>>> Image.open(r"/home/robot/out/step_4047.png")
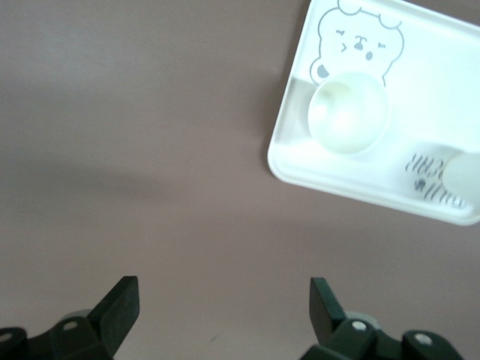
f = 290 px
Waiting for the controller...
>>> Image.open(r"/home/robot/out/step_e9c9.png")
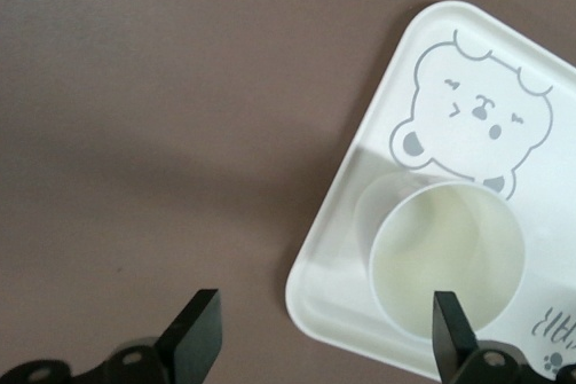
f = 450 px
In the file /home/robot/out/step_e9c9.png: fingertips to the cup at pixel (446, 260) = 11.5 cm.
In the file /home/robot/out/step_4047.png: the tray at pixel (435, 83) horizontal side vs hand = Right.
